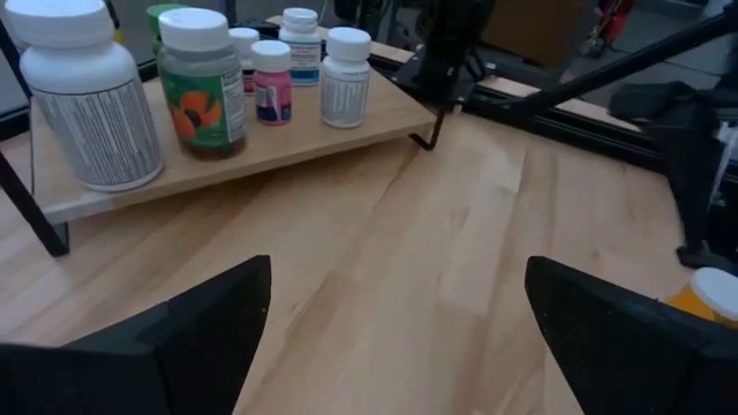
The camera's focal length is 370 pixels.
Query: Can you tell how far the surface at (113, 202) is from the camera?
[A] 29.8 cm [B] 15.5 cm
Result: A
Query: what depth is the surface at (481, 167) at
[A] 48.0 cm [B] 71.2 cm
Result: A
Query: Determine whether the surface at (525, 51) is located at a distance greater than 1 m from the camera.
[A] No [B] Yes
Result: B
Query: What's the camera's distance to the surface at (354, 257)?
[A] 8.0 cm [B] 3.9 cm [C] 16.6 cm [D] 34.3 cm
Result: D
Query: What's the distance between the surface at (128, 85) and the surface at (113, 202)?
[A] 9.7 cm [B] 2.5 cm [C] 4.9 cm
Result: A
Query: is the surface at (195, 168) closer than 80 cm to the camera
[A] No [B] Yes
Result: B
